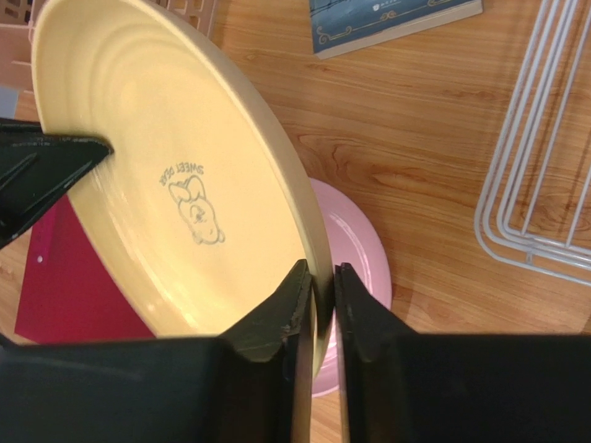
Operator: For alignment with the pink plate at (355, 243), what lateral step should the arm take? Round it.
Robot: right by 1 in
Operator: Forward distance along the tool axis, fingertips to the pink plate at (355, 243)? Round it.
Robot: 5 in
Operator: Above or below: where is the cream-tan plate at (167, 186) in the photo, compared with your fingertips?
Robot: above
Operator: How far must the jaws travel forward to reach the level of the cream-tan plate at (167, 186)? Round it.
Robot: 3 in
